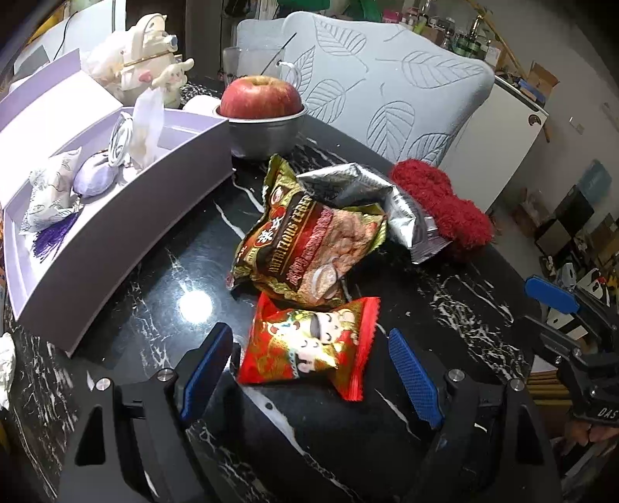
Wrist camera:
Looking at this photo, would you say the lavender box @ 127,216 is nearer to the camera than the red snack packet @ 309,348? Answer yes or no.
no
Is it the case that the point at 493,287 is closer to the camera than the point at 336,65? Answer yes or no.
yes
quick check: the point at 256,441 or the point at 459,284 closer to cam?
point at 256,441
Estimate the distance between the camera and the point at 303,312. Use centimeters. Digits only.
11.3
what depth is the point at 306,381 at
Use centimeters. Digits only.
12.1
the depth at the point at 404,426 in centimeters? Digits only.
10.9
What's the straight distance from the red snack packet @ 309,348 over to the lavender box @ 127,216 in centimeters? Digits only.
13.9
